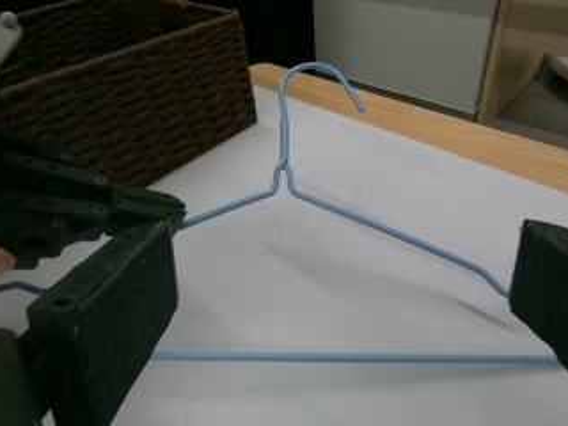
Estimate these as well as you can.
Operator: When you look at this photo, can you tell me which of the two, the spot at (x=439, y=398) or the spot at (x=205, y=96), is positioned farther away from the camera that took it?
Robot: the spot at (x=205, y=96)
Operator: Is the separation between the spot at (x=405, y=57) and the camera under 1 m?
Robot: no
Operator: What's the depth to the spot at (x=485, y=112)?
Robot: around 1.361 m
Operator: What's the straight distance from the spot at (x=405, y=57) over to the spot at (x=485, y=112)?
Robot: around 0.362 m
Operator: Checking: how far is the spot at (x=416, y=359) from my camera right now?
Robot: around 0.218 m
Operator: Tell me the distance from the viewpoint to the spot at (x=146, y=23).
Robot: around 0.518 m
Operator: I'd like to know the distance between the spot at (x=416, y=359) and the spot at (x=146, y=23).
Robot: around 0.518 m
